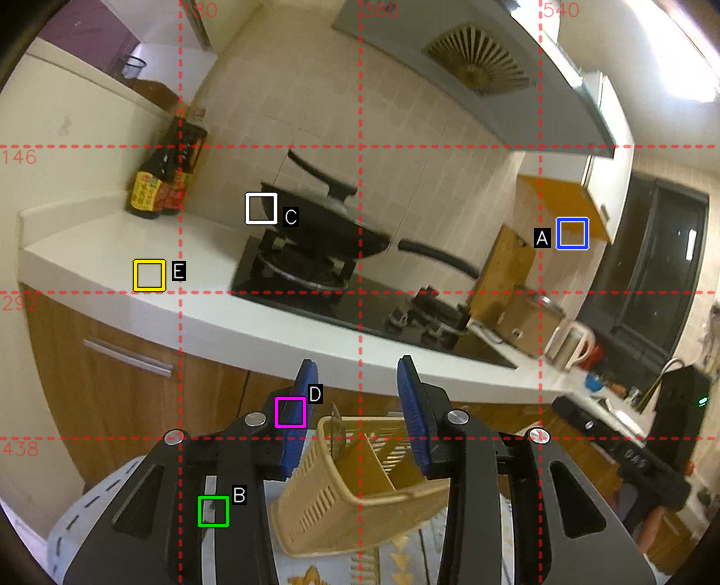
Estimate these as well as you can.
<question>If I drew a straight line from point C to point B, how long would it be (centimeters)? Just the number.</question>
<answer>79.7</answer>
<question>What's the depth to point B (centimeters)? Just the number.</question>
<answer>17.3</answer>
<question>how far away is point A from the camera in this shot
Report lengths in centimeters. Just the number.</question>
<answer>117.5</answer>
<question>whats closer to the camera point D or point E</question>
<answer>point D</answer>
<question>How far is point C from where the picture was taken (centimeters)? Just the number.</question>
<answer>78.8</answer>
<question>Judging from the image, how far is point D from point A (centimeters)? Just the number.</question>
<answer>168.1</answer>
